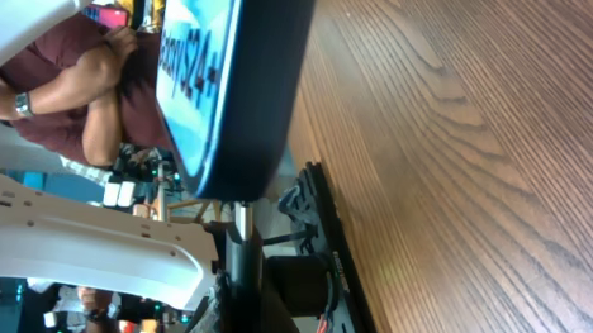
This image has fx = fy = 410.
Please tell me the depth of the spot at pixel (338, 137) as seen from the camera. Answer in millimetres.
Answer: 501 millimetres
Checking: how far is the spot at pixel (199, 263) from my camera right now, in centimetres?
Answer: 32.9 centimetres
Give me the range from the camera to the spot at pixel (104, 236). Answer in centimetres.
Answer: 29.4 centimetres
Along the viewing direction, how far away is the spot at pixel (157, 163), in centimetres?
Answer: 172.2 centimetres
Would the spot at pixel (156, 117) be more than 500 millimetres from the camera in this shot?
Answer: yes
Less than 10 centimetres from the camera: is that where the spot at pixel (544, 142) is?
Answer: no
